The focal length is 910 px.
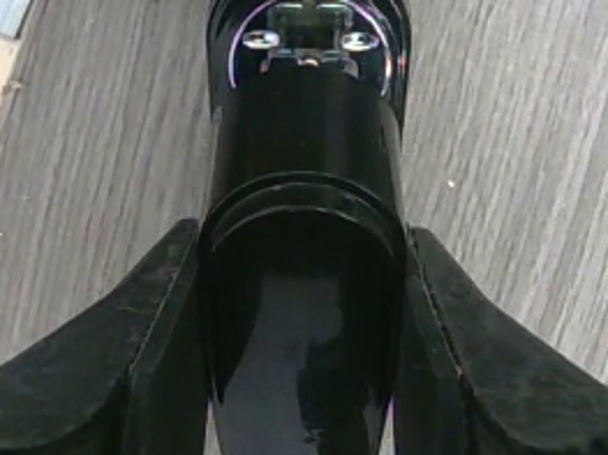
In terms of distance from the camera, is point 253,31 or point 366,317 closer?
point 366,317

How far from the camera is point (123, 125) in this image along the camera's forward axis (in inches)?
9.48

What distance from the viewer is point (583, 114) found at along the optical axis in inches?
8.94

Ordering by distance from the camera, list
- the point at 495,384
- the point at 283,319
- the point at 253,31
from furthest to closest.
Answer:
the point at 253,31
the point at 283,319
the point at 495,384

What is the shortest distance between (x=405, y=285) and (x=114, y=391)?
1.81 inches

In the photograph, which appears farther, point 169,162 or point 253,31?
point 169,162

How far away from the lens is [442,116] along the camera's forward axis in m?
0.231

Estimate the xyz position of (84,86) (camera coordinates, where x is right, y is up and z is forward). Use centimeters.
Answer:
(-5.8, 3.8, 24.0)

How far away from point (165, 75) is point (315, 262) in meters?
0.134

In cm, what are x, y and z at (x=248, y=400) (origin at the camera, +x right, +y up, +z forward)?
(-0.8, -2.4, 12.8)

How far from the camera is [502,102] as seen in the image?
0.750 feet

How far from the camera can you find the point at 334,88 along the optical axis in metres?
0.139

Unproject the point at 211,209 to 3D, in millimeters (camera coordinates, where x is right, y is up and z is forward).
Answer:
(-12, 3, 122)

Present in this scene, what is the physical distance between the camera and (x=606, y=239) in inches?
9.19

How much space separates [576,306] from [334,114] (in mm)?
129

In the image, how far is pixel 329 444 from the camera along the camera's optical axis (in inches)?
5.20

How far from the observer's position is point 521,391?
83 mm

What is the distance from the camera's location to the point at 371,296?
10.9cm

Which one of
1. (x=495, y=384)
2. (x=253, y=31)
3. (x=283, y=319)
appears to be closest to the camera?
(x=495, y=384)

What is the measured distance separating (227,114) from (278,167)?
0.026m

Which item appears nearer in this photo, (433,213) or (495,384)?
(495,384)

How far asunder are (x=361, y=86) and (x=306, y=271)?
0.127 ft

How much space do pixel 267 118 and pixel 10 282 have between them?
5.77 inches
